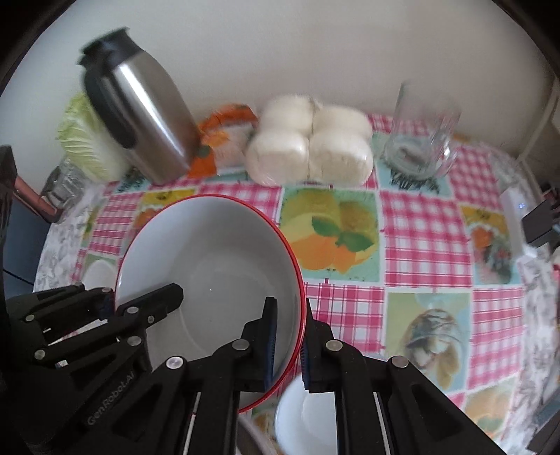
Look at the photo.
Which is nearer in depth, point (257,430) or point (140,123)?

Point (257,430).

Guess how far point (404,112) is from the lens. Spell it out.

Nineteen centimetres.

Tell me the distance from the camera to point (230,268). Spell it out.

Fourteen centimetres.

I'd like to know which is nearer the camera: point (285,219) or point (405,319).

Point (405,319).

Let me know the depth of point (280,120). Spell it out.

Twenty-two centimetres.

How far is point (405,319) to point (404,112)? Spell it out.

Twenty-three centimetres.

Not the pixel distance, the real one: how far is point (257,430) from point (140,123)? Spell it out.

Thirty-five centimetres.

